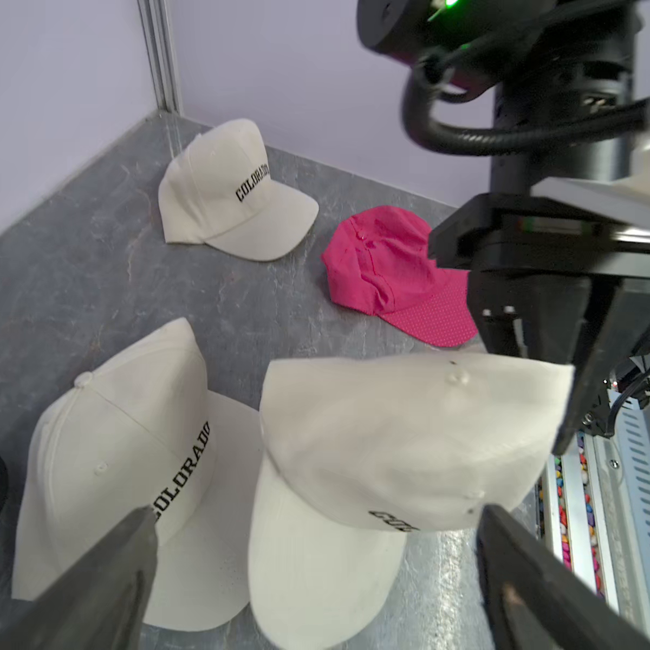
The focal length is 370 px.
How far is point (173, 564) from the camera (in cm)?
30.5
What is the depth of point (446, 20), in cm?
12.5
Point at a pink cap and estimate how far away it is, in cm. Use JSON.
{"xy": [387, 280], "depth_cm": 48.8}
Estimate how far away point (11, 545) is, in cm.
29.8
